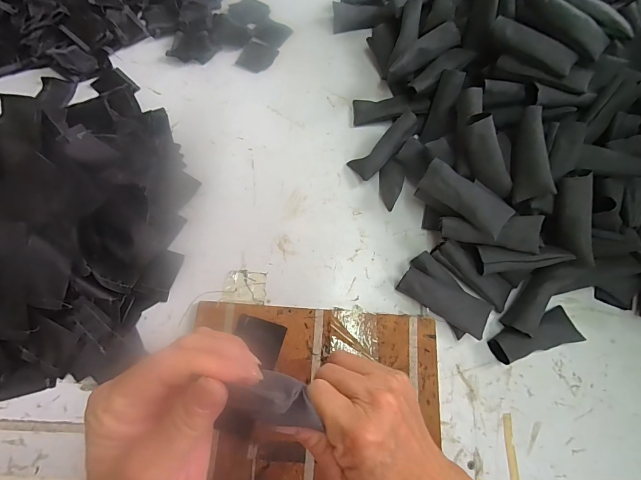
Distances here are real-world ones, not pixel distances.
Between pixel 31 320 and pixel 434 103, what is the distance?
53.0cm

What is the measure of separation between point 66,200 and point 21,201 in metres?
0.04

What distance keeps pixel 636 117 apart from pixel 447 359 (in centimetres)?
35.2

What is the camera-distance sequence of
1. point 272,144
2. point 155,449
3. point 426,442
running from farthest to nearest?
point 272,144
point 426,442
point 155,449

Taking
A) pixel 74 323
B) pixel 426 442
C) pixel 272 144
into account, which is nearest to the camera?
pixel 426 442

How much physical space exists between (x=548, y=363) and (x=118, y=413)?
0.44 meters

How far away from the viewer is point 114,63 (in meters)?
0.52

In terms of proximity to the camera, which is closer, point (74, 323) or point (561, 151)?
point (74, 323)

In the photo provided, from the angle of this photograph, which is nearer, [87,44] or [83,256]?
[83,256]

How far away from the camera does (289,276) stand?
426 millimetres

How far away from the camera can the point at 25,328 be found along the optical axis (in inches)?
13.77

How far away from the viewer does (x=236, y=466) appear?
0.34m

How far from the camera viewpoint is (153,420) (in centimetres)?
16.0

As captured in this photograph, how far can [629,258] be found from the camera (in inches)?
16.15

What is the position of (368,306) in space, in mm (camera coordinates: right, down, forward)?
(57, 79, 418)

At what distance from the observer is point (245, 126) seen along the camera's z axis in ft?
1.64

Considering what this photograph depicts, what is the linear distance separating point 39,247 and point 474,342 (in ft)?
1.54

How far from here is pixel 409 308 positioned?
16.55 inches

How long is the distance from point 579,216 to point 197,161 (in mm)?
463

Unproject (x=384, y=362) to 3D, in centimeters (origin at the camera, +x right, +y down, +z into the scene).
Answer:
(7.1, 13.5, 38.7)

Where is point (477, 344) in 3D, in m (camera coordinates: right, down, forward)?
(0.185, 0.123, 0.411)

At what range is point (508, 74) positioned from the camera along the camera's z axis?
1.436 ft

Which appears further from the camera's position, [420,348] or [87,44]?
[87,44]
